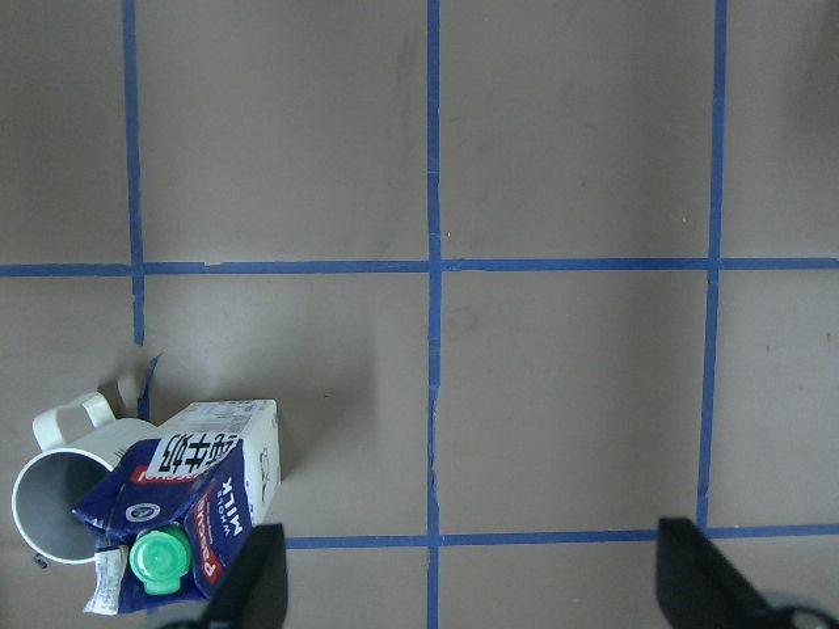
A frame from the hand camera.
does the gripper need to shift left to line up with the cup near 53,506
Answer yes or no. yes
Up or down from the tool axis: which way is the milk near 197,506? Go down.
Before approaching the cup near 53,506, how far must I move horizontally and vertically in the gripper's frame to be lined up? It's 0.286 m left and 0.116 m down in the gripper's frame.
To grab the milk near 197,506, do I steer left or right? Left, that's it.
